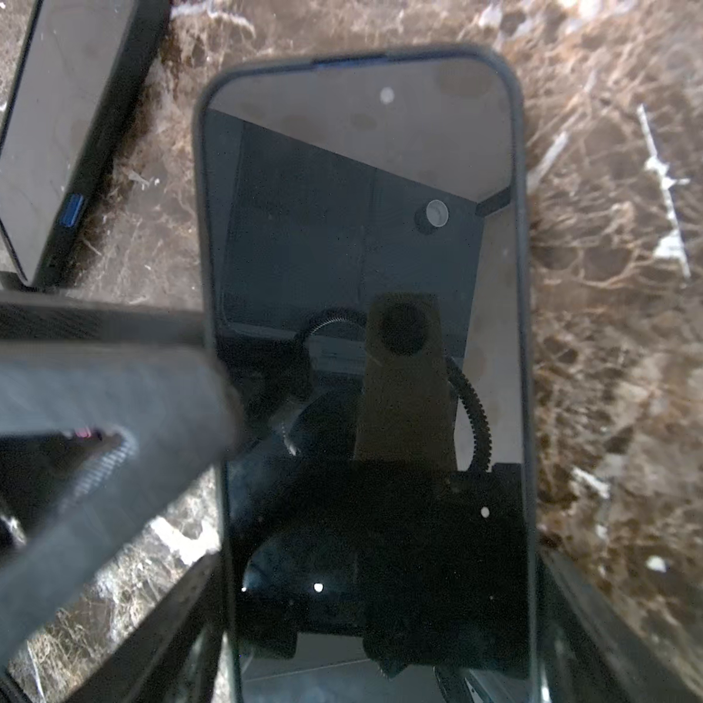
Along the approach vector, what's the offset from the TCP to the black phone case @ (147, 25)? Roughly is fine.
5 in in the pointing direction.
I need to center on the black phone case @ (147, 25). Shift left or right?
My answer: left.
